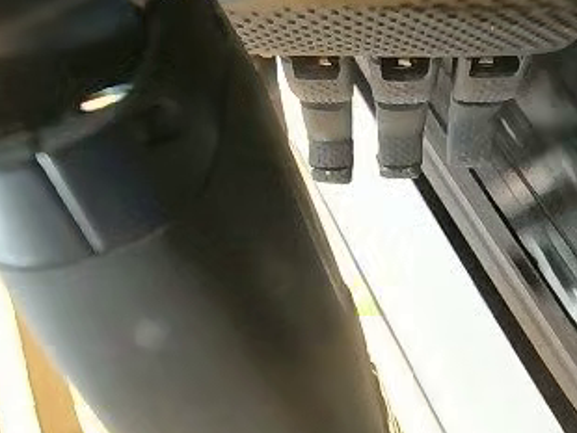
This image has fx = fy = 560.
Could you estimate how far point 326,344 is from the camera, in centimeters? 7.2 centimeters.
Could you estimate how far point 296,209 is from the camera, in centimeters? 6.7 centimeters.
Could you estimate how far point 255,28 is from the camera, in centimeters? 7.9 centimeters.
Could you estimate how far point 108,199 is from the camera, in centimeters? 5.4 centimeters.
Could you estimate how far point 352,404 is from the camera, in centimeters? 7.9 centimeters.
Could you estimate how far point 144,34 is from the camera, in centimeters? 5.3 centimeters.
